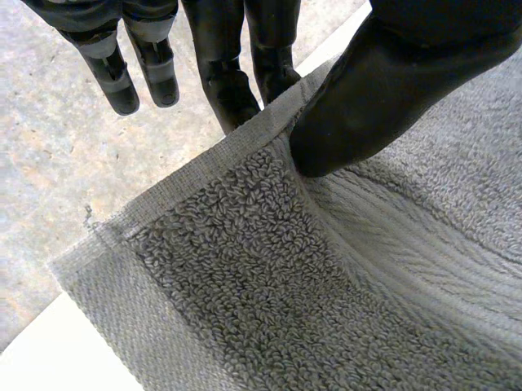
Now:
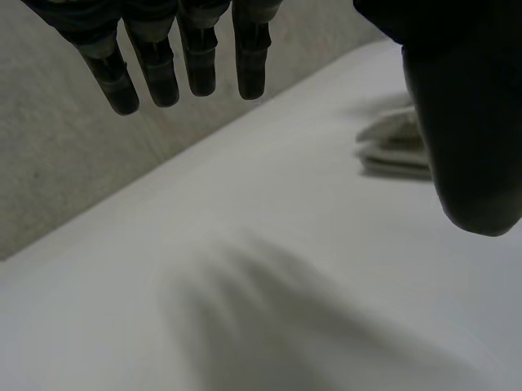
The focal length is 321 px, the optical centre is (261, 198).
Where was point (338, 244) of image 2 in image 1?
out of view
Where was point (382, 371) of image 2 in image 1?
out of view
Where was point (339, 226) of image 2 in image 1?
out of view
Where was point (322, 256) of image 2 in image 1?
out of view
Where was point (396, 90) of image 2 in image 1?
out of view
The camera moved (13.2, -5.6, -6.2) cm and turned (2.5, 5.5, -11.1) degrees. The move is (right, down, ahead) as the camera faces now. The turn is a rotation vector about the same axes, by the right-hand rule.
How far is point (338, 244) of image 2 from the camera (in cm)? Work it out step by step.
Same point in image 1: out of view, so can't triangulate
Depth by eye ≈ 23.7 cm
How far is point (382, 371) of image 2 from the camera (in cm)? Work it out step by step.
Same point in image 1: out of view, so can't triangulate
Depth by eye ≈ 15.1 cm
